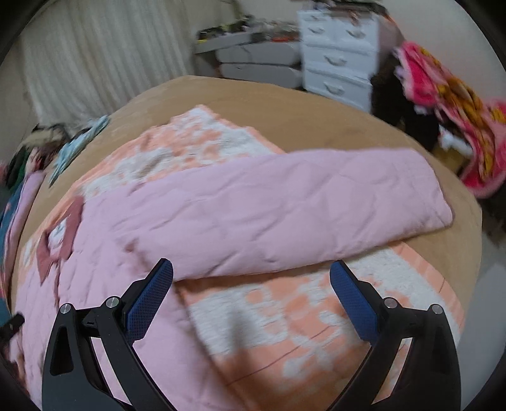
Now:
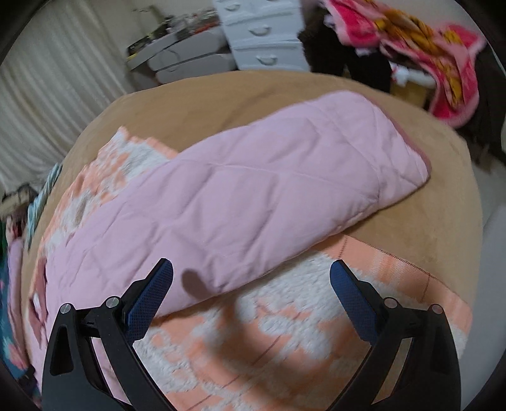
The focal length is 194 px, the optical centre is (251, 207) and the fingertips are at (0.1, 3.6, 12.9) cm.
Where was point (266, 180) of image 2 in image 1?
[370, 195]
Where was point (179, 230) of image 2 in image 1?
[310, 209]
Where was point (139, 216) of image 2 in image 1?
[268, 189]
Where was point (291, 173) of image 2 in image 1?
[383, 195]
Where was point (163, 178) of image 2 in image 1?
[287, 166]
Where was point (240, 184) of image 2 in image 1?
[353, 191]
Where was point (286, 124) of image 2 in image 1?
[379, 162]
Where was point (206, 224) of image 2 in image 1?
[331, 210]
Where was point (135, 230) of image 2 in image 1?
[265, 198]
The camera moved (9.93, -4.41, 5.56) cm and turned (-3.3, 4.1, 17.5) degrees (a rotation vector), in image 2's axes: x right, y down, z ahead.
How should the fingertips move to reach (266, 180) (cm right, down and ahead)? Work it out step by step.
Same point in image 1: (370, 195)
Lens distortion: too large to triangulate
Estimated depth ≈ 14.6 cm
Right of the camera = (x − centre x) × depth / focal length = (266 − 251) × 14.6 / 194 = 1.1 cm
Down from the camera = (y − centre y) × depth / focal length = (180 − 207) × 14.6 / 194 = -2.0 cm
From the fingertips = (right, down, depth) − fingertips = (1.1, -2.0, 14.6) − (0.1, 3.6, 12.9) = (1.0, -5.6, 1.7) cm
Between the fingers? no
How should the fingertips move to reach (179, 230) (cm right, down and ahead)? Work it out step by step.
Same point in image 1: (310, 209)
Lens distortion: small
With the camera's turn undone = (310, 209) rotated by (3.3, -4.1, -17.5) degrees = (292, 183)
Parallax in x = 292 − 179 = 113 px
Pixels from centre = 292 − 251 = 41 px
Depth = (focal length × move right − pixels from centre × move ahead) / parallax = (194 × 9.93 − 41 × 5.56) / 113 = (1926.42 − 227.96) / 113 = 1698.46 / 113 = 15.0 cm
Right of the camera ≈ -5.9 cm
Down from the camera ≈ 1.9 cm
From the fingertips = (right, down, depth) − fingertips = (-5.9, 1.9, 15.0) − (0.1, 3.6, 12.9) = (-6.0, -1.7, 2.1) cm
Between the fingers? no
